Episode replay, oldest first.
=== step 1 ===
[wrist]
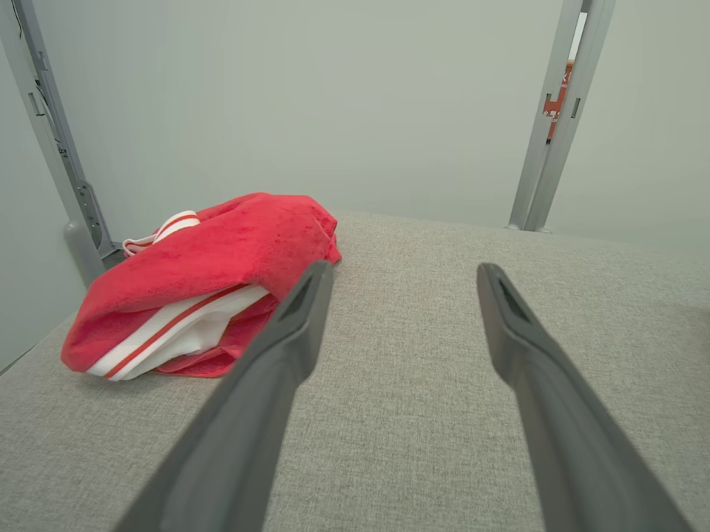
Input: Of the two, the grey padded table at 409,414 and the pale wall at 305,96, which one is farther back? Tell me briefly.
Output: Looks like the pale wall.
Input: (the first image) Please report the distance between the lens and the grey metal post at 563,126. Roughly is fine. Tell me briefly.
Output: About 618 mm.
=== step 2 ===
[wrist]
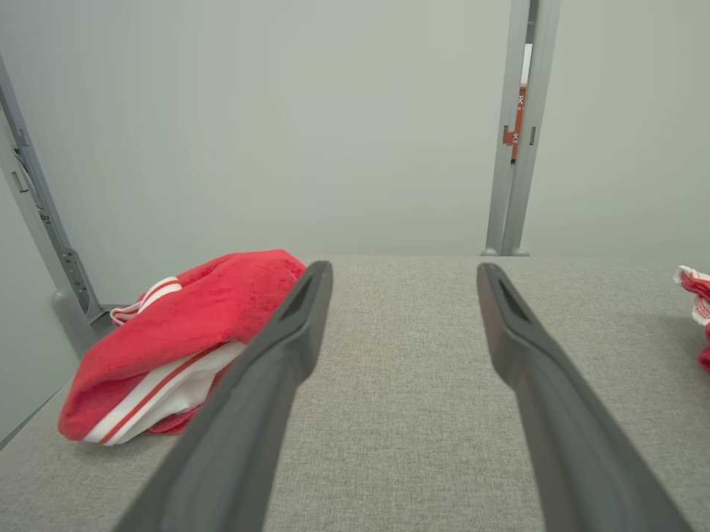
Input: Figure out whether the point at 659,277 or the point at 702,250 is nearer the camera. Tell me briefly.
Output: The nearer one is the point at 659,277.
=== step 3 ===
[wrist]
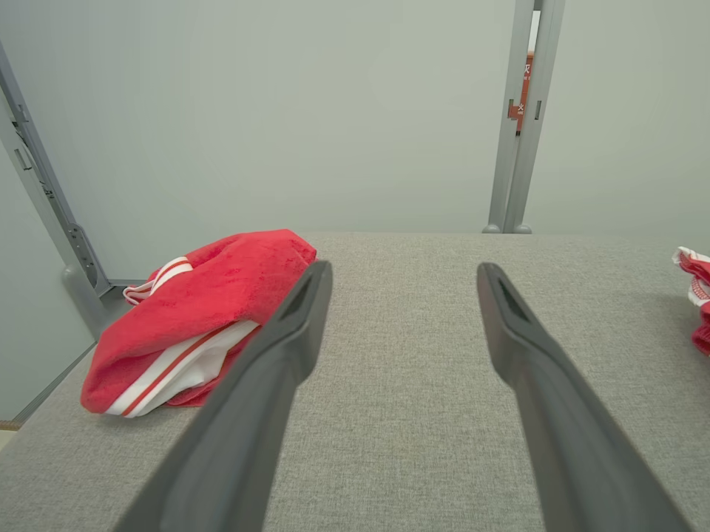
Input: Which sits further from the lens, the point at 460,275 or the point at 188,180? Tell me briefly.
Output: The point at 188,180 sits farther back.
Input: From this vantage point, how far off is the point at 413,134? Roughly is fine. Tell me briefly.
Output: That's 695 mm.
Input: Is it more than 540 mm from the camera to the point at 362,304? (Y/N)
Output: N
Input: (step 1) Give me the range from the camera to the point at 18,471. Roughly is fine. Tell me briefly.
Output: Roughly 204 mm from the viewpoint.
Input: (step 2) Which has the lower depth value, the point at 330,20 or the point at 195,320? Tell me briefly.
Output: That's the point at 195,320.
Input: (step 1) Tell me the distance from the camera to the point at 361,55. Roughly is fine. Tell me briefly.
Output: It's 625 mm away.
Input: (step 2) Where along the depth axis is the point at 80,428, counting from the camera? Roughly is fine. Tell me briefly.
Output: Somewhere near 239 mm.
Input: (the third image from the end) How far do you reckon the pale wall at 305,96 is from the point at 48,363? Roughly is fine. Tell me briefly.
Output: 578 mm or so.
